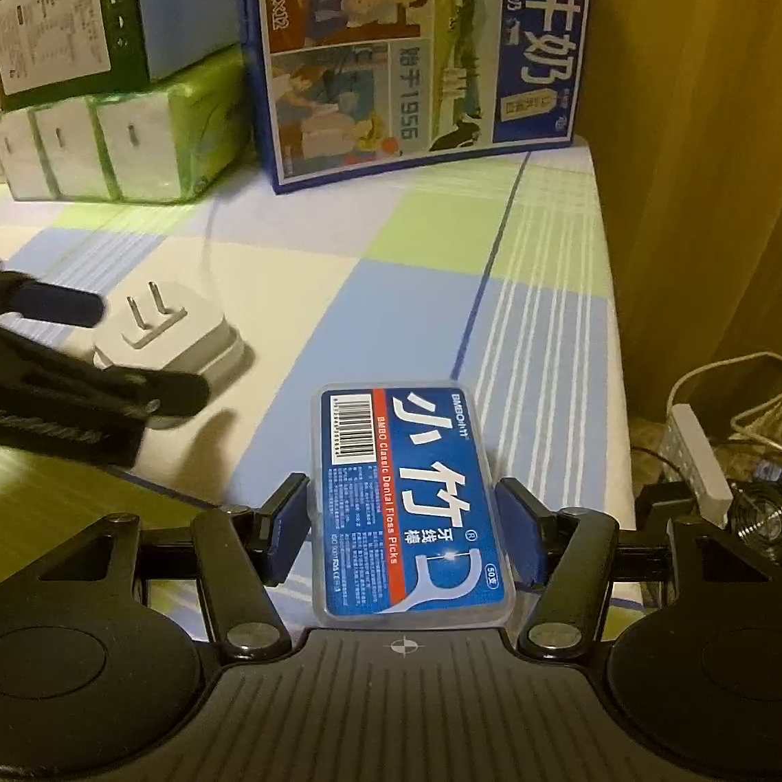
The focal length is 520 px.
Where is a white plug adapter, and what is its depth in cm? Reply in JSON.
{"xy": [165, 327], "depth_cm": 22.0}
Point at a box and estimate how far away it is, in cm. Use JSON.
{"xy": [135, 5], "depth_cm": 25.3}
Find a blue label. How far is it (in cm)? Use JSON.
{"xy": [406, 519], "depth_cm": 12.6}
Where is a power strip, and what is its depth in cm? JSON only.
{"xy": [685, 445], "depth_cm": 50.7}
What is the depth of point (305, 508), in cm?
12.6
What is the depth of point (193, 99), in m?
0.316
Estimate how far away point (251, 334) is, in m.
0.259
